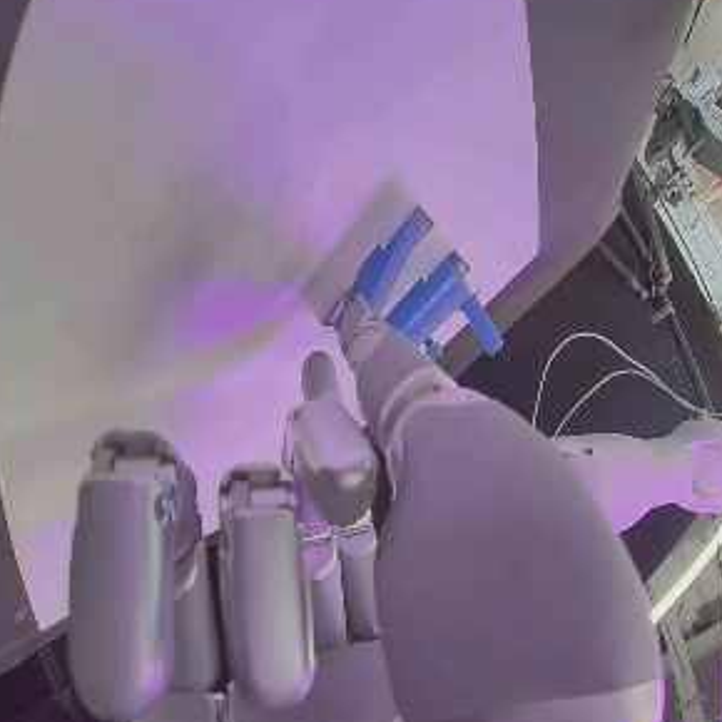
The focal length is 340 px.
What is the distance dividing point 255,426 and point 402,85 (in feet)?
0.496

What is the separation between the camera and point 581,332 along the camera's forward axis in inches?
25.83

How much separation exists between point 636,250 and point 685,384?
0.272m

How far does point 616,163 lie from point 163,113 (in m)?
0.367

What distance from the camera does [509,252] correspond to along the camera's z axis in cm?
25.7

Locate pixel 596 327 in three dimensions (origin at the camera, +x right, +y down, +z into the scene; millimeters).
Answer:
(521, -80, 642)

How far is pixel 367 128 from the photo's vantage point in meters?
0.090

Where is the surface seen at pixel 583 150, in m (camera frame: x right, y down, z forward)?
(0.150, -0.127, 0.193)

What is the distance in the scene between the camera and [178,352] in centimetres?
10.5

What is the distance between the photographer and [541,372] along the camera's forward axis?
70.4 cm

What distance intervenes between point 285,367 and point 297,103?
10.4 centimetres

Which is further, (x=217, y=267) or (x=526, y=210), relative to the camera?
(x=526, y=210)

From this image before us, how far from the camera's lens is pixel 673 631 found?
1456 mm

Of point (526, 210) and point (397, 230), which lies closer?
point (397, 230)

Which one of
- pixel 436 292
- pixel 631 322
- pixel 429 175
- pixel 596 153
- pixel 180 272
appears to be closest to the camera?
pixel 180 272

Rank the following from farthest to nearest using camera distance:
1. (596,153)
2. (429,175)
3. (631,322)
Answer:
(631,322) > (596,153) > (429,175)

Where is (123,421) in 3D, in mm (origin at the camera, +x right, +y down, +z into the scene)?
(-87, 14, 105)

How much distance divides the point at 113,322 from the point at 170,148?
0.134ft

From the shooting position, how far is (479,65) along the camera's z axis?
9.3 centimetres

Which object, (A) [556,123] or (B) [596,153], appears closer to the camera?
(A) [556,123]

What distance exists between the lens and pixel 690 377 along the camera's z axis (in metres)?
0.508

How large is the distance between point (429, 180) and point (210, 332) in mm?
92

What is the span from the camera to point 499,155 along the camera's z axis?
0.141 meters
